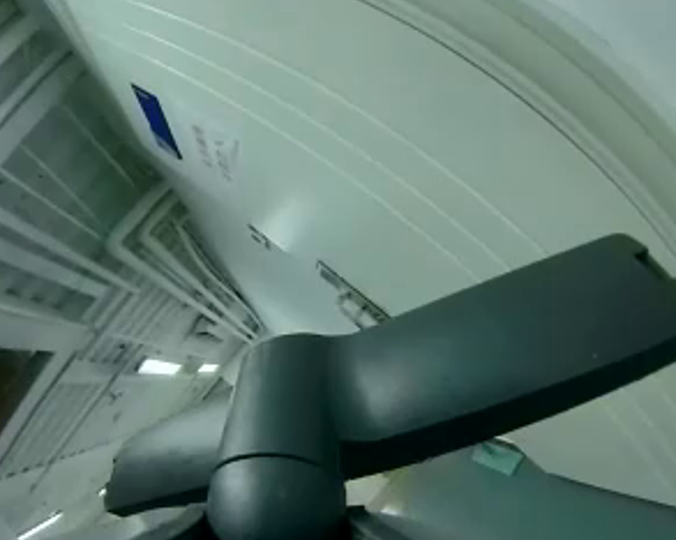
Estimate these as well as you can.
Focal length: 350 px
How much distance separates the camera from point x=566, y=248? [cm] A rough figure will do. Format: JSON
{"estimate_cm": 45}
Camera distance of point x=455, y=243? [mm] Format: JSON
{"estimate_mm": 609}
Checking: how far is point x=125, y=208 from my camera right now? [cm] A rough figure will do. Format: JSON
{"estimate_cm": 208}
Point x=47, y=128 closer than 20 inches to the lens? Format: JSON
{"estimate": false}
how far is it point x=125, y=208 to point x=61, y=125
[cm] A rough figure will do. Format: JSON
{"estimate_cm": 79}
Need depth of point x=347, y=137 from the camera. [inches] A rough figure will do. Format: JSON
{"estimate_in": 23}
